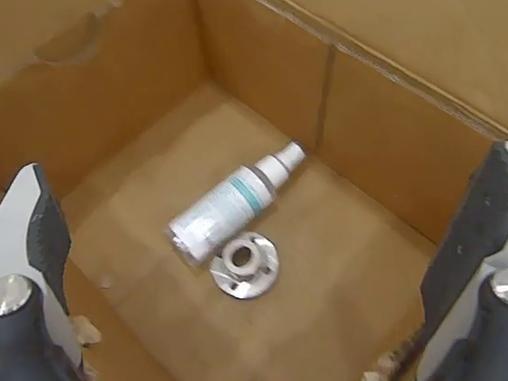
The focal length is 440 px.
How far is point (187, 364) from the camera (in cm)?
33.5
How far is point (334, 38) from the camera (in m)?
0.287
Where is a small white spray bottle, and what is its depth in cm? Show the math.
Location: (233, 206)
Edges: (178, 249), (302, 150)
Size in pixels = √((302 − 178)² + (249 − 150)²) = 159 px
Real size ≈ 13.7 cm
Depth = focal length × real size ÷ size in pixels = 440 × 13.7 ÷ 159 = 37.9 cm
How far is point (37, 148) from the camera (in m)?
0.346
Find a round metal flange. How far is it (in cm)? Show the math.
Location: (243, 265)
Edges: (223, 291), (271, 243)
Size in pixels = √((271 − 223)² + (291 − 243)²) = 68 px
Real size ≈ 5.5 cm
Depth = focal length × real size ÷ size in pixels = 440 × 5.5 ÷ 68 = 35.6 cm
